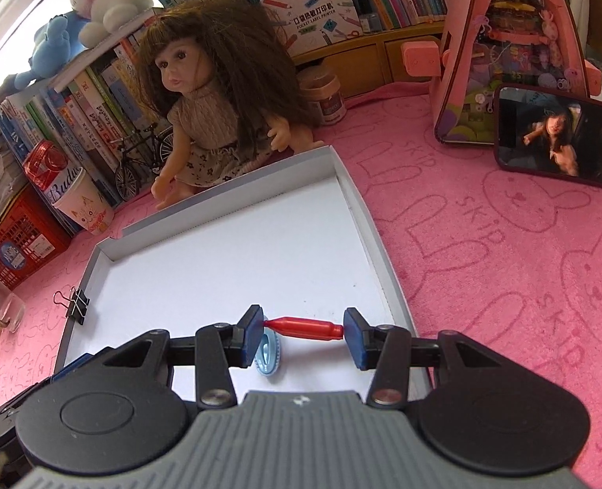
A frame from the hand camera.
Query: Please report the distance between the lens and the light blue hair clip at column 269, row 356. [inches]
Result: 6.7
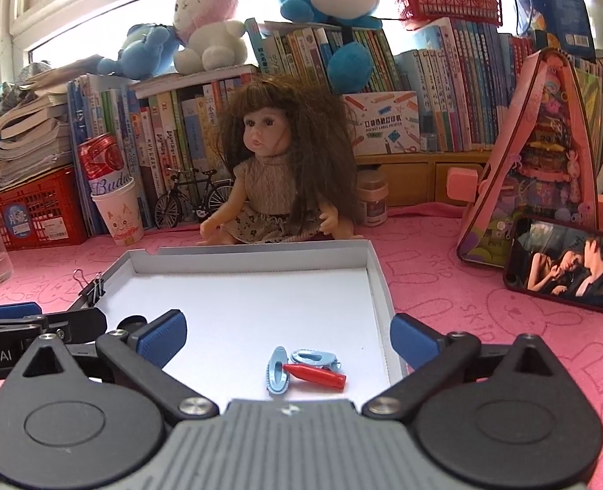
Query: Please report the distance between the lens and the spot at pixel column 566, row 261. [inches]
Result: 9.8
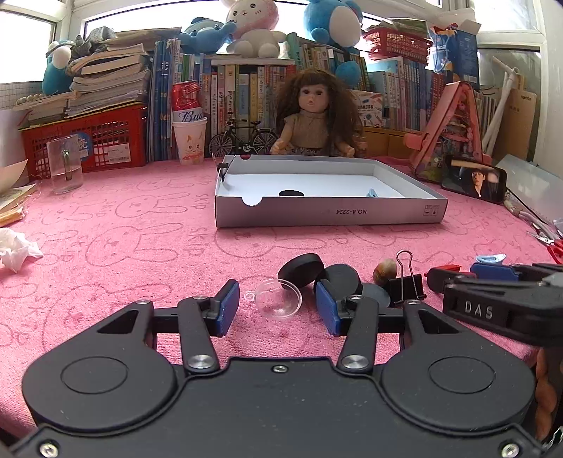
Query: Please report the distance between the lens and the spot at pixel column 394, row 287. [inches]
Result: 7.1
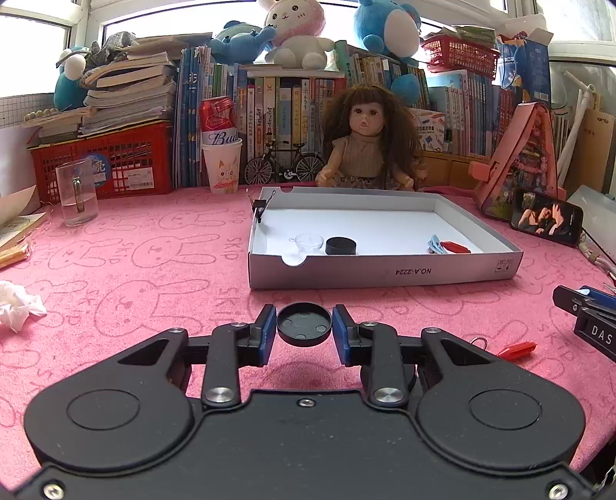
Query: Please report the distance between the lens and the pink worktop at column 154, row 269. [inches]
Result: 10.6
